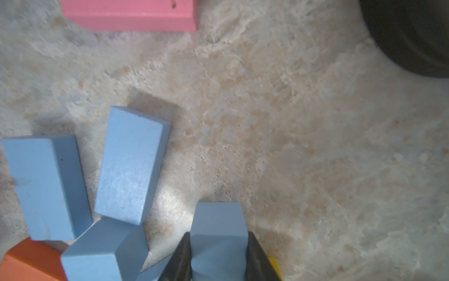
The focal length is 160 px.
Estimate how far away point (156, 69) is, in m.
0.09
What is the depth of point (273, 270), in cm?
6.5
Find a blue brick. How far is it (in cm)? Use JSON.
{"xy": [108, 254], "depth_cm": 8.5}
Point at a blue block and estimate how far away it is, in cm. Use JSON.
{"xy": [42, 158], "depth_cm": 8.9}
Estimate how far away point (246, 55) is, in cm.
9.1
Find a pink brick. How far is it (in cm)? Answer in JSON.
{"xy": [99, 15], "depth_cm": 7.4}
